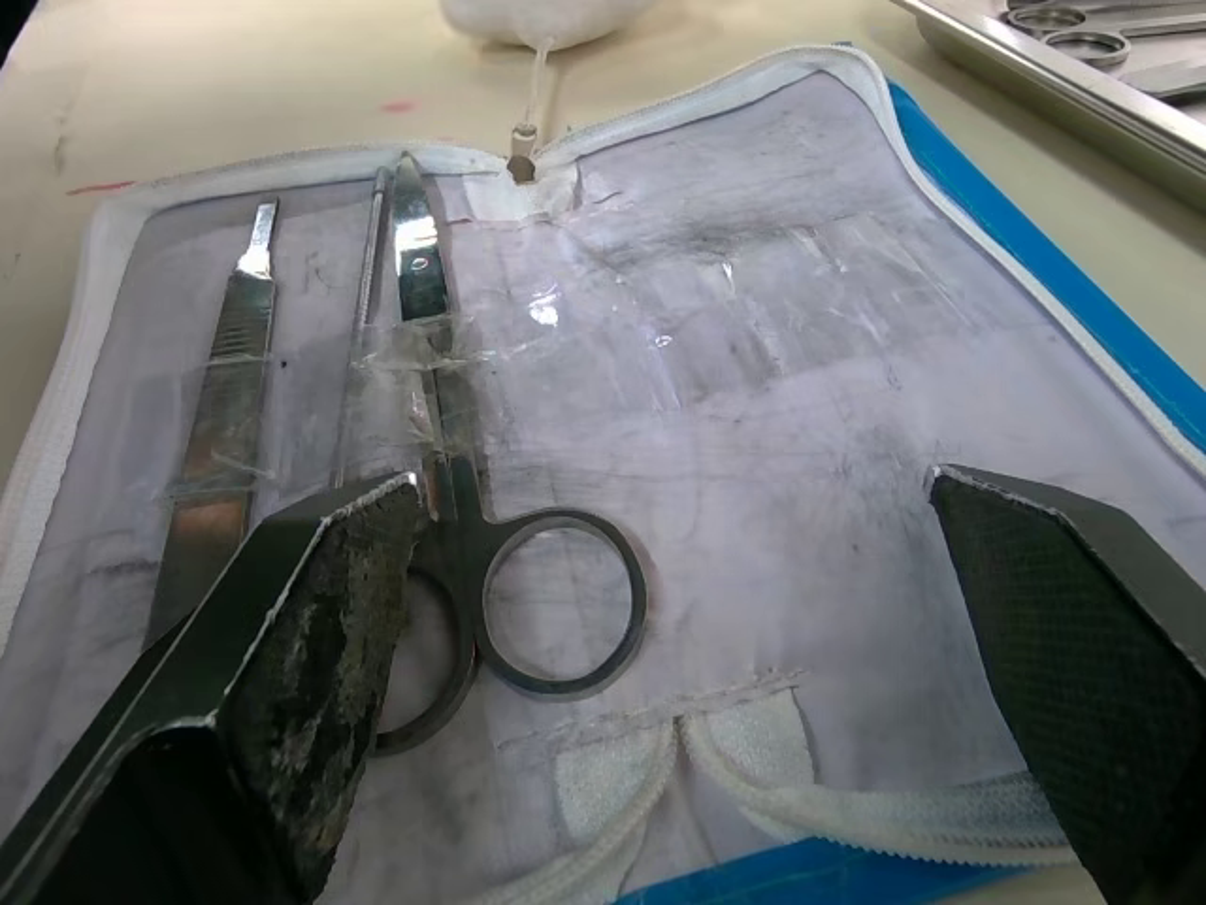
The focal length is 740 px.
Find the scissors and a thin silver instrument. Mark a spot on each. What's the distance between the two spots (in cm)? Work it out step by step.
Scissors: at (462, 547), depth ≈ 10.2 cm
Thin silver instrument: at (215, 479), depth ≈ 11.0 cm
Difference in the image plane ≈ 4.0 cm
Depth difference = 11.0 - 10.2 = 0.8 cm
Distance = √(difference in the image plane² + depth difference²) = √(4.0² + 0.8²) = 4.1 cm
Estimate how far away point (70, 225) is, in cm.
16.8
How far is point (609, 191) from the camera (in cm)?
15.6
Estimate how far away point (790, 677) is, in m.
0.090
